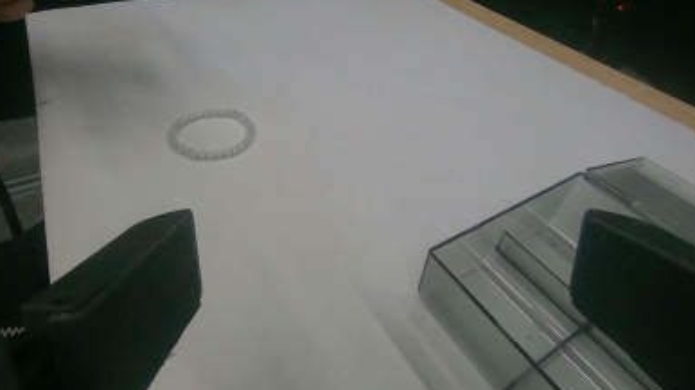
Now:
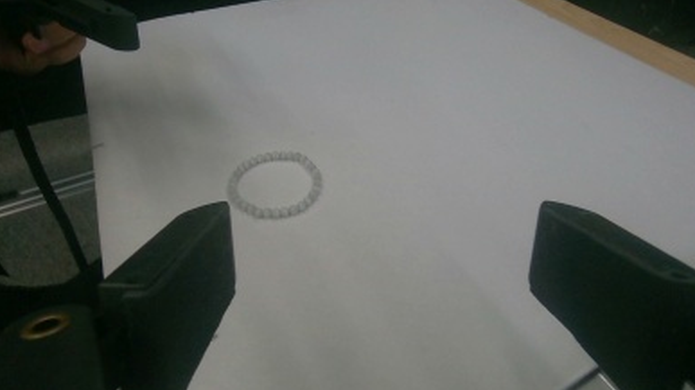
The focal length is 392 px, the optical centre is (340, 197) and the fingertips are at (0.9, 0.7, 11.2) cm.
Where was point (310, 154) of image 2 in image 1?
[246, 112]
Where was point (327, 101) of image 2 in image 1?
[266, 73]
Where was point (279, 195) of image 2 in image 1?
[215, 141]
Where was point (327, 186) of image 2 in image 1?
[260, 136]
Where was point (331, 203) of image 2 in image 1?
[262, 150]
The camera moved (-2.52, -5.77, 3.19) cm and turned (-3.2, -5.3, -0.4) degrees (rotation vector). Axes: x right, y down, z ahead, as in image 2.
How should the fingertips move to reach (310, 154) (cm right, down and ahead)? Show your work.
Same point in image 1: (246, 112)
Lens distortion: small
With the camera's turn undone = (246, 112) rotated by (3.2, 5.3, 0.4) degrees = (283, 90)
Disparity in y = 90 - 154 = -64 px
Pixels from centre = 90 - 197 = -107 px
Depth = (focal length * move down - pixels from centre * move ahead) / disparity = (392 * (-5.77) - (-107) * 3.19) / (-64) = (-2261.84 - (-341.33)) / (-64) = -1920.51 / (-64) = 30.0 cm
Right of the camera = (x - centre x) * depth / focal length = (310 - 340) * 30.0 / 392 = -2.3 cm
Down from the camera = (y - centre y) * depth / focal length = (154 - 197) * 30.0 / 392 = -3.3 cm
From the fingertips = (right, down, depth) - fingertips = (-2.3, -3.3, 30.0) - (0.9, 0.7, 11.2) = (-3.2, -4.0, 18.8) cm
Would the fingertips close on that exact spot? no
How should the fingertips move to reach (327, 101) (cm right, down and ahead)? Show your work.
Same point in image 1: (266, 73)
Lens distortion: small
With the camera's turn undone = (266, 73) rotated by (3.2, 5.3, 0.4) degrees = (303, 50)
Disparity in y = 50 - 101 = -51 px
Pixels from centre = 50 - 197 = -147 px
Depth = (focal length * move down - pixels from centre * move ahead) / disparity = (392 * (-5.77) - (-147) * 3.19) / (-51) = (-2261.84 - (-468.93)) / (-51) = -1792.91 / (-51) = 35.2 cm
Right of the camera = (x - centre x) * depth / focal length = (327 - 340) * 35.2 / 392 = -1.2 cm
Down from the camera = (y - centre y) * depth / focal length = (101 - 197) * 35.2 / 392 = -8.6 cm
From the fingertips = (right, down, depth) - fingertips = (-1.2, -8.6, 35.2) - (0.9, 0.7, 11.2) = (-2.1, -9.3, 24.0) cm
Would the fingertips close on that exact spot? no
